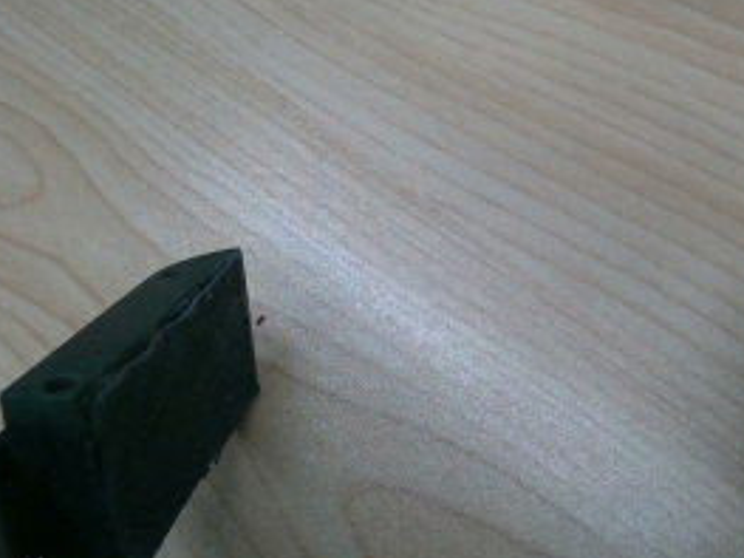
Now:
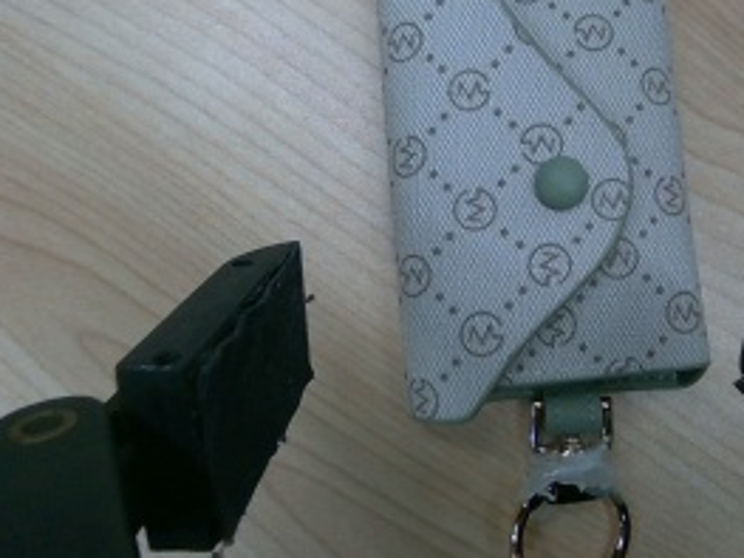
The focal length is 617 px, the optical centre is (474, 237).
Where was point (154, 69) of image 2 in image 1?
[639, 265]
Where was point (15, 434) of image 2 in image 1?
on the gripper
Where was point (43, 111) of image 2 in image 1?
[494, 314]
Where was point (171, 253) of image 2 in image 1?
[700, 547]
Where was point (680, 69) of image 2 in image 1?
out of view
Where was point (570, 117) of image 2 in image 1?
out of view
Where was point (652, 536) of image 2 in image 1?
out of view
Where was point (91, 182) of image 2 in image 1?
[566, 421]
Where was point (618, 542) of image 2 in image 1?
out of view
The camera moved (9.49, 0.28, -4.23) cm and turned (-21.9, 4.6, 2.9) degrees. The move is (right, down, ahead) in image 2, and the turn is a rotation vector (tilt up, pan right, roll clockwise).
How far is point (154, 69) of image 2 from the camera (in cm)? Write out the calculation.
Match in image 1: (639, 265)
Lens distortion: small
Corrected for the turn = (639, 265) rotated by (21.9, -4.6, -2.9) degrees = (590, 15)
Disparity in x = 590 - 154 = 436 px
Pixels from centre = 590 - 474 = 116 px
Depth = (focal length * move right - pixels from centre * move ahead) / disparity = (617 * 9.49 - 116 * (-4.23)) / 436 = (5855.33 - (-490.68)) / 436 = 6346.01 / 436 = 14.6 cm
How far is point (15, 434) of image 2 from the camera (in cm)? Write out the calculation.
Match in image 1: it moves with the camera, so can't triangulate
Estimated depth ~ 6.0 cm
